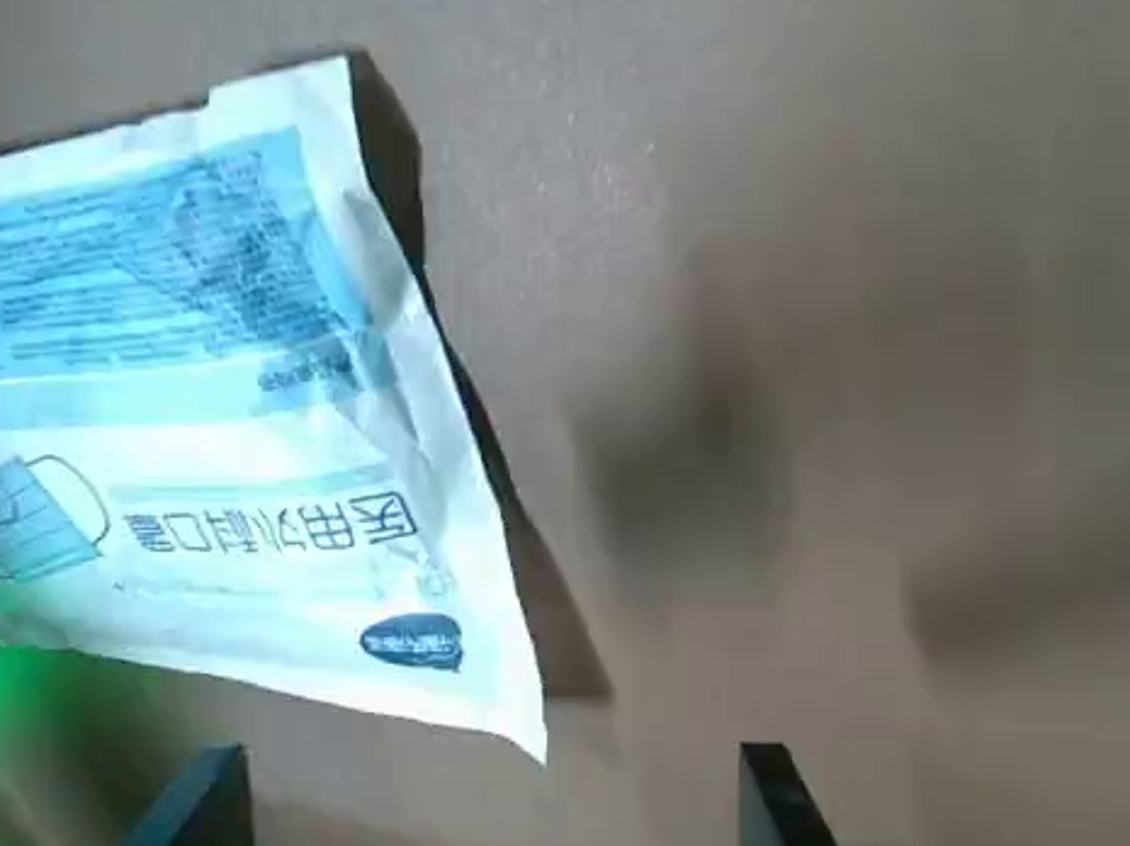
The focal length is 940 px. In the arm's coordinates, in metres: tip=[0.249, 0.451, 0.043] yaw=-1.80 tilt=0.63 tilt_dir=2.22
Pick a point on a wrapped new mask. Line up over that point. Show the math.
Wrapped new mask: pixel (207, 385)
Spot straight below the gripper: (588, 618)
Error right in the image ≈ -0.080 m
Error up in the image ≈ 0.038 m
Image right, in the arm's axes = (cos(yaw), sin(yaw)) = (cos(-1.80), sin(-1.80)) = (-0.227, -0.974)
Image up, in the arm's axes = (-sin(yaw), cos(yaw)) = (0.974, -0.227)
Move = error right × image right + error up × image up = -0.080 × (-0.227, -0.974) + 0.038 × (0.974, -0.227) = (0.055, 0.069) m
Goal = tip + move = (0.249, 0.451) + (0.055, 0.069) = (0.304, 0.520) m
Length of the move = √(0.055² + 0.069²) = 0.088 m
Lined up before moving (within 0.02 m)? 0.088 ≥ 0.02, so no
